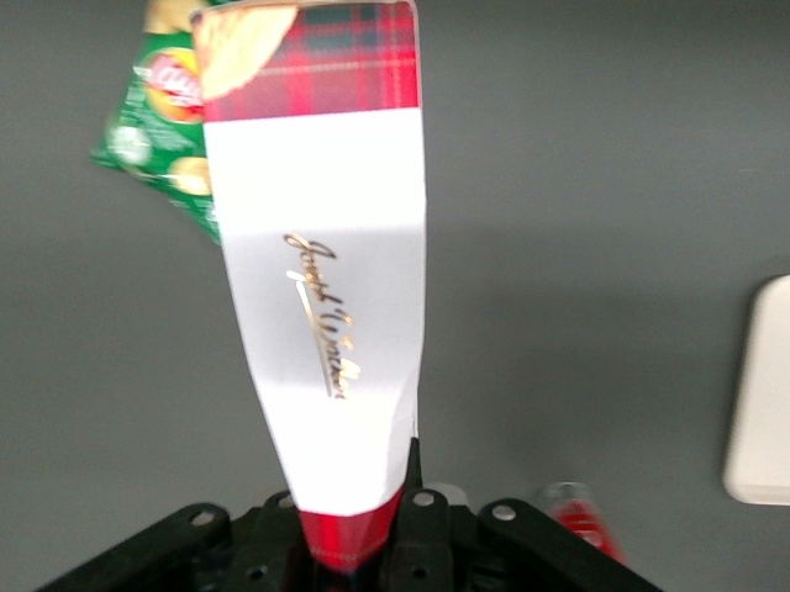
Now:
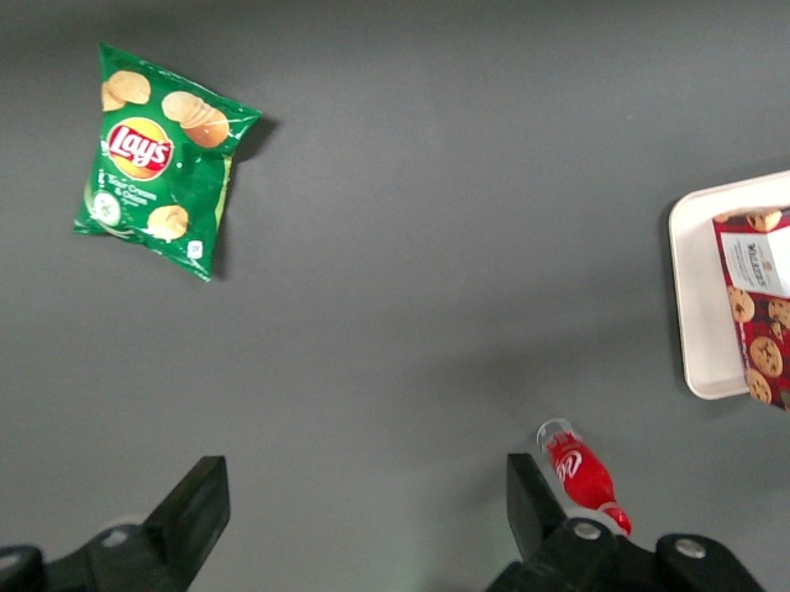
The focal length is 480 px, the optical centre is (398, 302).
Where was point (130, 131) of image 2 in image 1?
[178, 63]
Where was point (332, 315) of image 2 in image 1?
hidden
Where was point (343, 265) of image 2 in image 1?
hidden
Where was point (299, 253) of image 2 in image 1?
hidden
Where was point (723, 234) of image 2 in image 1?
out of view
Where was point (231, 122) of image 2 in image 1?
hidden
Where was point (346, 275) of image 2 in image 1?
hidden
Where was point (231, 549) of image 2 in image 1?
hidden
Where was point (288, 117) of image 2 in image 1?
hidden
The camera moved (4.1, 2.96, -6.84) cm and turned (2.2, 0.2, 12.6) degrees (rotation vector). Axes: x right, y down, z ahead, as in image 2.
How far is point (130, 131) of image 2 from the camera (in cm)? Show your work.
Match in image 1: (178, 63)
Lens distortion: small
Corrected for the turn = (178, 63) rotated by (-2.2, -0.2, -12.6) degrees = (135, 138)
Shift in y = 138 - 131 = 7 px, too small to triangulate
Estimated depth: about 48.0 cm
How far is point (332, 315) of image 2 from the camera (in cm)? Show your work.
Match in image 1: hidden, so can't triangulate
Estimated depth: about 60.0 cm
